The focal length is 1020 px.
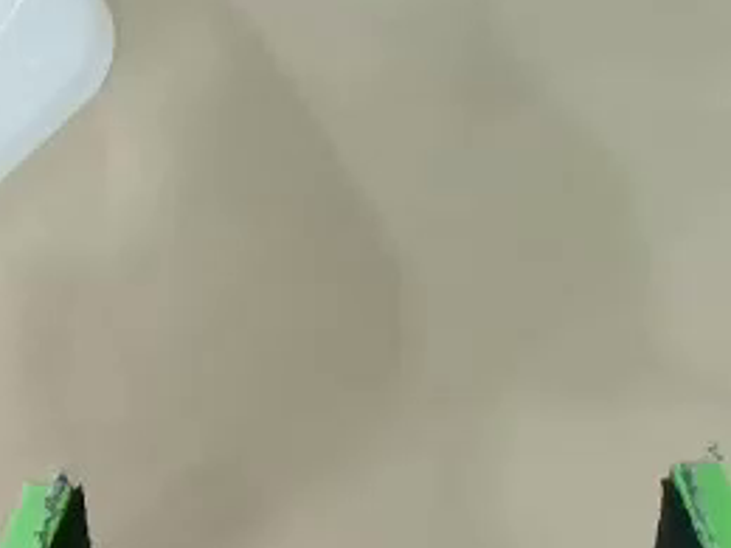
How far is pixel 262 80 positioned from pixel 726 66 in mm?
117

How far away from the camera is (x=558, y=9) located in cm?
24.6

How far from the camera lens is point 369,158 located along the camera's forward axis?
249 millimetres

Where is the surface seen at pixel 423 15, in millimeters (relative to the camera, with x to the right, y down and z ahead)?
(14, -65, 250)

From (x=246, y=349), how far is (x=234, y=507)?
39 millimetres

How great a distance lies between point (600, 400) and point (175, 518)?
10.8 cm

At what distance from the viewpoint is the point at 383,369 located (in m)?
0.24

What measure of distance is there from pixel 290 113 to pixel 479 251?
0.06 meters

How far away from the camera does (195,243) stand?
0.25m

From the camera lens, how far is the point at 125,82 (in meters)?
0.26

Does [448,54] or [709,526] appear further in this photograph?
[448,54]

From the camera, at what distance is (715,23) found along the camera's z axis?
0.790 ft

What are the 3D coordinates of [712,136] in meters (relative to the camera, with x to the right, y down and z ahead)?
(0.085, -0.033, 0.239)

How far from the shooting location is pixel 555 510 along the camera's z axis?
9.37 inches

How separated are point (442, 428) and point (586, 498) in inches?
1.52

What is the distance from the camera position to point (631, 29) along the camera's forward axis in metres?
0.24

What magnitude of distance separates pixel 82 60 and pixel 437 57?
0.09 metres

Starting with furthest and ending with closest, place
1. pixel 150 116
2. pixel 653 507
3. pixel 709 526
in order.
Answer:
1. pixel 150 116
2. pixel 653 507
3. pixel 709 526

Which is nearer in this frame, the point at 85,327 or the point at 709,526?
the point at 709,526

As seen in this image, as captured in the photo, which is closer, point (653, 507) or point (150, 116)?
point (653, 507)

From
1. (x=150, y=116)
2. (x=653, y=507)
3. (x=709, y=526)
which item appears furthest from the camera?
(x=150, y=116)

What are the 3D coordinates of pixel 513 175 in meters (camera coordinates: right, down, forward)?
(0.036, -0.024, 0.244)

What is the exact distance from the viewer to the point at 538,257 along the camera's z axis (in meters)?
0.24
